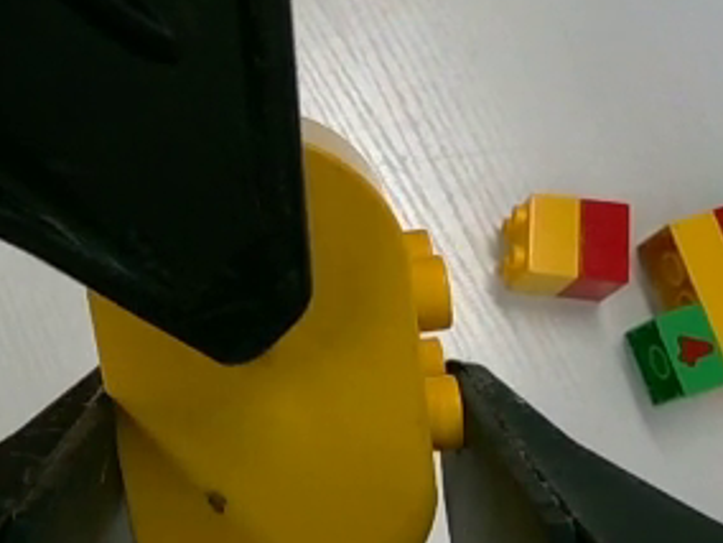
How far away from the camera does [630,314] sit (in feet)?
1.335

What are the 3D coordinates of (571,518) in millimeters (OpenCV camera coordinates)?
(18, 21, 88)

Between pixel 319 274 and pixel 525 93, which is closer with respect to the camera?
pixel 319 274

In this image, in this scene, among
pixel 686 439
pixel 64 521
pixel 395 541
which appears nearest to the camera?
pixel 64 521

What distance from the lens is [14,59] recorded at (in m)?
0.080

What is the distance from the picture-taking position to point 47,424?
113mm

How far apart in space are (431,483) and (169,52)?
0.215 ft

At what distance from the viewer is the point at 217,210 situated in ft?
0.312

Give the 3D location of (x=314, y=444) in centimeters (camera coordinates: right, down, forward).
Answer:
(-0.6, 2.0, 11.9)

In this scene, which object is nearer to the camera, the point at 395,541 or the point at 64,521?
the point at 64,521

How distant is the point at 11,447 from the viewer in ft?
0.343

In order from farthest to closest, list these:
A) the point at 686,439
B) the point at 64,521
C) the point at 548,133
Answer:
the point at 548,133 → the point at 686,439 → the point at 64,521

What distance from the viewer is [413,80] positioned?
42.2 centimetres

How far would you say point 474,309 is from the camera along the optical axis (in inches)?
15.75

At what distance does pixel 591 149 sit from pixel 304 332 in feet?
1.079

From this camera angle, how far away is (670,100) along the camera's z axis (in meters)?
0.432

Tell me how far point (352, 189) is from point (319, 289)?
12mm

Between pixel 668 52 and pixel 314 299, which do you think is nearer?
pixel 314 299

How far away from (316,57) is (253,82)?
1.119ft

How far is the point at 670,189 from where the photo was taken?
42.2 cm

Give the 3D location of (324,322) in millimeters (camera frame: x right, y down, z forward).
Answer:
(-4, 6, 115)

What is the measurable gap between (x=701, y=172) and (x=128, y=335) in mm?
357
